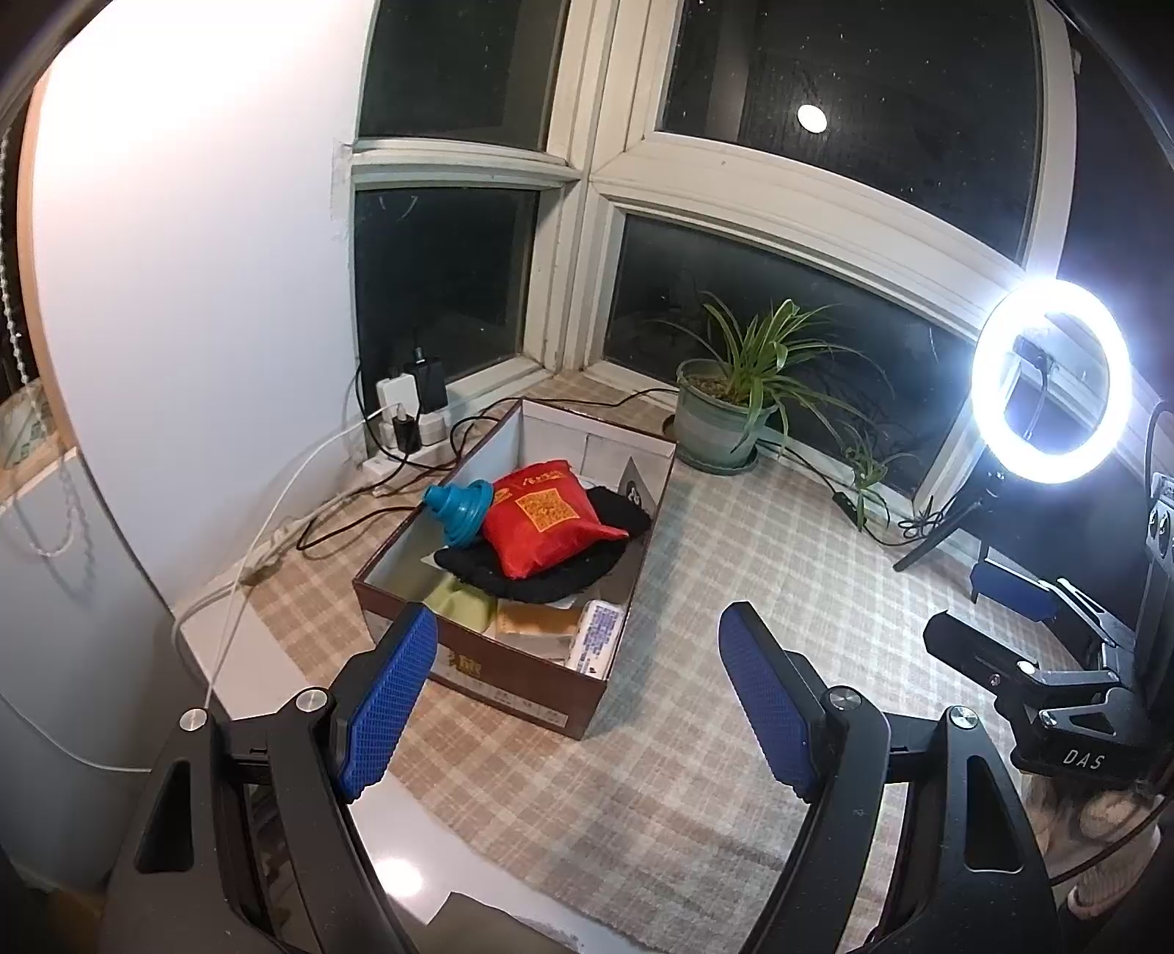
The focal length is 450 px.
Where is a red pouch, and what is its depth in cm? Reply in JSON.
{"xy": [540, 521], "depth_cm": 32.5}
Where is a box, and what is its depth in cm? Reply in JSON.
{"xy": [629, 461], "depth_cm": 52.0}
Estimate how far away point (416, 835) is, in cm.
23.2
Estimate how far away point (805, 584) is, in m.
0.481
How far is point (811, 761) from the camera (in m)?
0.062
